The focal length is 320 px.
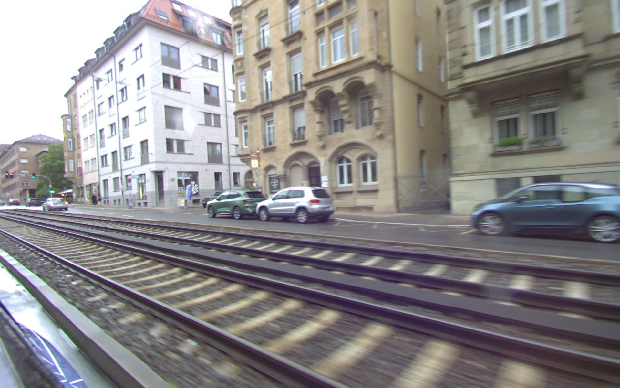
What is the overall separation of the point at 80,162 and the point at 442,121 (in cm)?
5615

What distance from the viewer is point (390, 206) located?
16875mm

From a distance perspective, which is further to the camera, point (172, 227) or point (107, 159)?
point (107, 159)

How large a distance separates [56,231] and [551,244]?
19549mm

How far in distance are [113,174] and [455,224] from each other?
43.6 metres

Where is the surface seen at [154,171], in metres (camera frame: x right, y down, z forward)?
(-16.19, -2.28, 34.65)

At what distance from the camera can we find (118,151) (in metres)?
41.4

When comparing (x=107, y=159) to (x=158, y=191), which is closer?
(x=158, y=191)

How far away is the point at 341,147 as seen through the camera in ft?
61.8

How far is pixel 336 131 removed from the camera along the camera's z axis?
19.3 m

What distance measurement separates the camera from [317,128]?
19.7m

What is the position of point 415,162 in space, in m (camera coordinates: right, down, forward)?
(6.46, -1.71, 18.92)

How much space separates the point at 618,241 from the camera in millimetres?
7910

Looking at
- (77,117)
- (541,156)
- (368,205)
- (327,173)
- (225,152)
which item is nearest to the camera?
(541,156)

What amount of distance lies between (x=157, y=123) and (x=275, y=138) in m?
19.2

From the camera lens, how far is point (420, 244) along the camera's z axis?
8196 millimetres

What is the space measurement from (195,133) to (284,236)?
32.3m

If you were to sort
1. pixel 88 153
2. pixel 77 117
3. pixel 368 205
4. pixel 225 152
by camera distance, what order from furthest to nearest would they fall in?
1. pixel 77 117
2. pixel 88 153
3. pixel 225 152
4. pixel 368 205

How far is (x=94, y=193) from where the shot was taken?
163 ft

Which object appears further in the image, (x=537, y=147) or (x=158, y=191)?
(x=158, y=191)

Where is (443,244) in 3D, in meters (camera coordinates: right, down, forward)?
(3.47, 1.27, 8.08)

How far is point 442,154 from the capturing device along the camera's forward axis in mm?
22510

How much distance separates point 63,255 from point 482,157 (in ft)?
50.8
